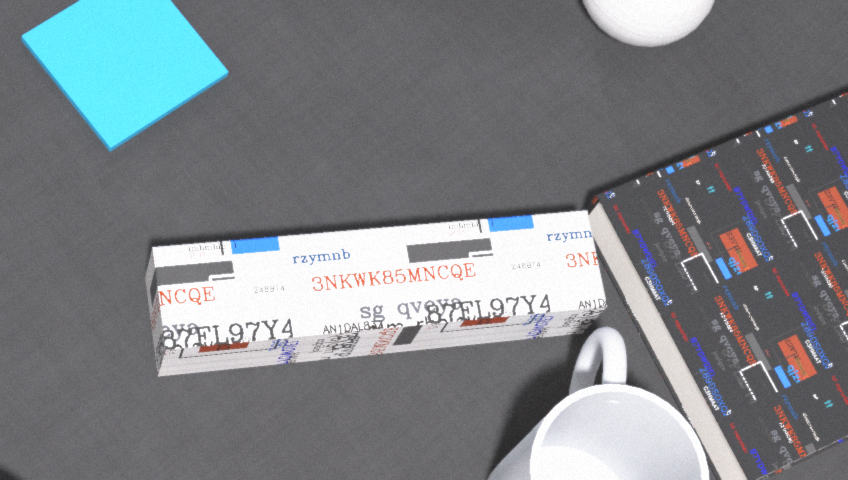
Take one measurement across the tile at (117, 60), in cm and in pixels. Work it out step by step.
Real size ≈ 6.7 cm
Opposite edges: (69, 99), (179, 12)
Apparent size = √((179 − 69)² + (99 − 12)²) = 140 px
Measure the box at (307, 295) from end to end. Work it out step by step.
Real size ≈ 19.7 cm
Opposite edges: (150, 312), (598, 266)
Apparent size = √((598 − 150)² + (312 − 266)²) = 450 px
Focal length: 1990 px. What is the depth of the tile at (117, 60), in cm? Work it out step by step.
Distance = focal length × real size ÷ apparent size = 1990 × 6.7 ÷ 140 = 95.2 cm
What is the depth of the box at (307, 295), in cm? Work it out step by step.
Distance = focal length × real size ÷ apparent size = 1990 × 19.7 ÷ 450 = 87.1 cm
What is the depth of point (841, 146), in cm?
94.0
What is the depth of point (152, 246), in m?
0.88
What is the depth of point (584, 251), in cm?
88.2
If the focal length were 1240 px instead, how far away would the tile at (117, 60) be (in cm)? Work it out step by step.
Distance = focal length × real size ÷ apparent size = 1240 × 6.7 ÷ 140 = 59.3 cm
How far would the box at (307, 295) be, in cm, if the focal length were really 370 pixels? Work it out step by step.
Distance = focal length × real size ÷ apparent size = 370 × 19.7 ÷ 450 = 16.2 cm
